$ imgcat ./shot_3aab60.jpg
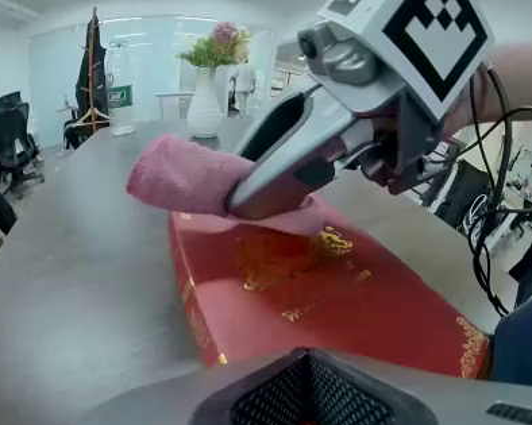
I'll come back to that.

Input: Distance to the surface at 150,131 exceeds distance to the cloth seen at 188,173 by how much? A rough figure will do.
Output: 57 cm, approximately.
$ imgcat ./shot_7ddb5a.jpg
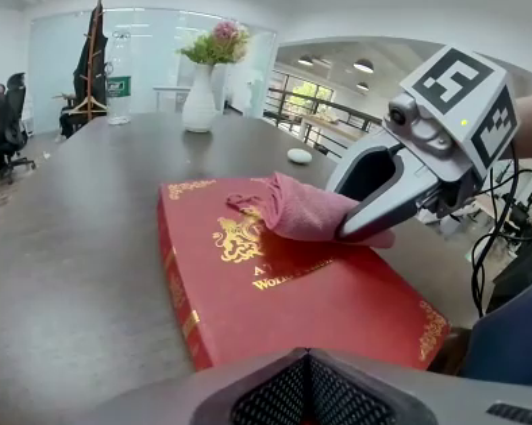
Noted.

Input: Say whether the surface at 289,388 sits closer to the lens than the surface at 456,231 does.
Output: Yes
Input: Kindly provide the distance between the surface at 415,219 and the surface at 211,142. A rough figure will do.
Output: Roughly 56 cm.
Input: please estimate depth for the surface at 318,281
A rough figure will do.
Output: I'd estimate 14 cm.
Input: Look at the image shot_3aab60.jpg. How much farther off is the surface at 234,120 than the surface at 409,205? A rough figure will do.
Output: It's 54 cm deeper.
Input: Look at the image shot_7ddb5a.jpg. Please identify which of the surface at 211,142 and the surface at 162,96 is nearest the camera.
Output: I'd say the surface at 211,142.
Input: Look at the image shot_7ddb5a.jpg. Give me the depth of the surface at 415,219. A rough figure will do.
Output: I'd estimate 40 cm.
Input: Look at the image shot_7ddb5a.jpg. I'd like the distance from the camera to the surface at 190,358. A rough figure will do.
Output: Looks like 12 cm.
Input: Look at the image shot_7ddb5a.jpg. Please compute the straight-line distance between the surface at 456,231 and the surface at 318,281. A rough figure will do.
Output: The distance is about 364 cm.
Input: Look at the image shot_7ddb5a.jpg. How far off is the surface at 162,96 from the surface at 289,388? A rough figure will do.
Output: I get 465 cm.
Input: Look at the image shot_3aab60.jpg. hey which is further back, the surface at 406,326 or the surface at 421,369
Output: The surface at 406,326 is farther.
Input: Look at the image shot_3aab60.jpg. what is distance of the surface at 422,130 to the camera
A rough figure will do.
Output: 9 cm from the camera.
